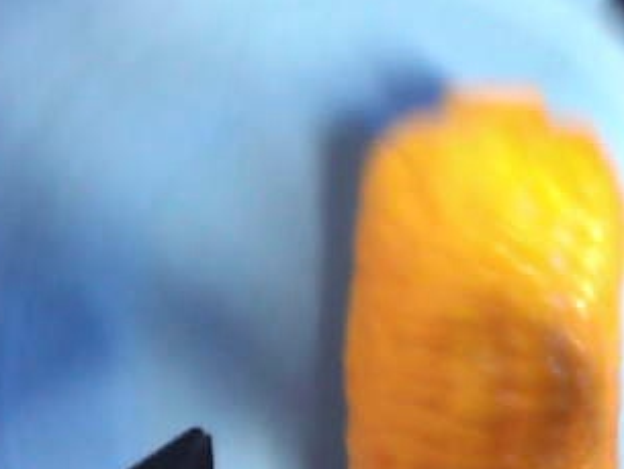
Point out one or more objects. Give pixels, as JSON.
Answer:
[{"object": "orange-yellow corn", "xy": [481, 410]}, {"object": "light blue plate", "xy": [82, 144]}]

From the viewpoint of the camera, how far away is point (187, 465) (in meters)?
0.114

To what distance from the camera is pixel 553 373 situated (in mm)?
172

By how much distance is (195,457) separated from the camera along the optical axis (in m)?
0.118

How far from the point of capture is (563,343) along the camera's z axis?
0.566ft

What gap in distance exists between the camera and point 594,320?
0.175 meters
